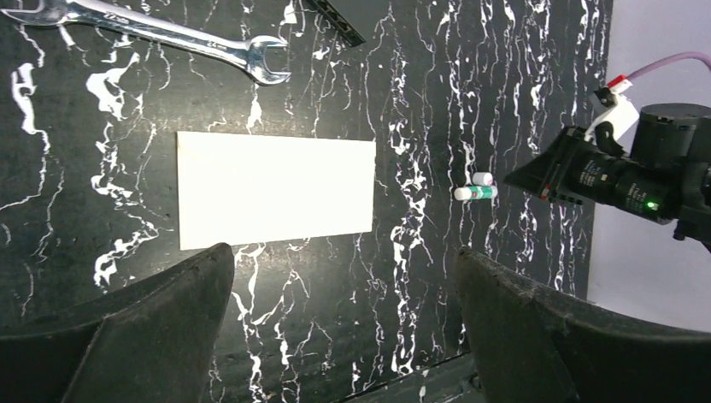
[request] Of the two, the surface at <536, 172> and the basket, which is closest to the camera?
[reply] no basket in this image
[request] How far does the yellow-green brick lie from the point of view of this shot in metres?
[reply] no yellow-green brick in view
